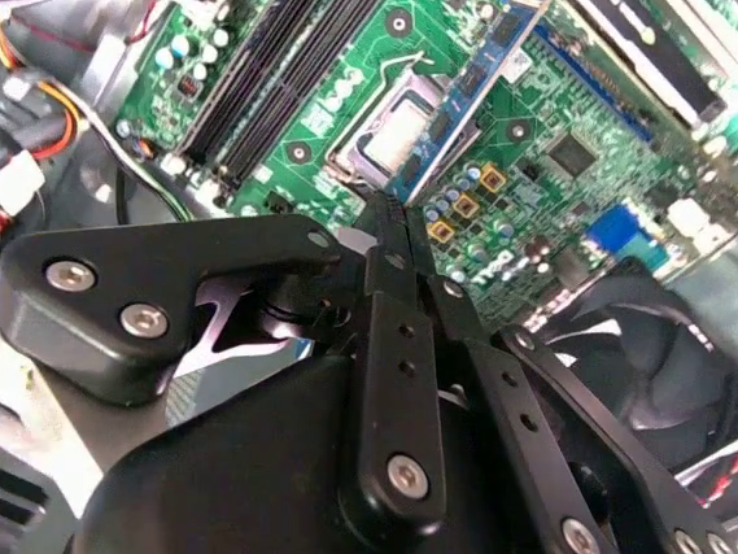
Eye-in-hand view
### Find the depth of the black fan at (x=664, y=369). In cm, please. Return JSON.
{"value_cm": 18.9}

### Which object has the greater depth, the silver processor at (x=392, y=139) or the surface at (x=206, y=423)? Return JSON.
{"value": "silver processor at (x=392, y=139)"}

### I want to know how far the surface at (x=273, y=280) is from the camera. In cm, please. Return JSON.
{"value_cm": 11.0}

### How far is the surface at (x=693, y=244) from where the picture was taken, in cm? Return JSON.
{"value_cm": 24.3}

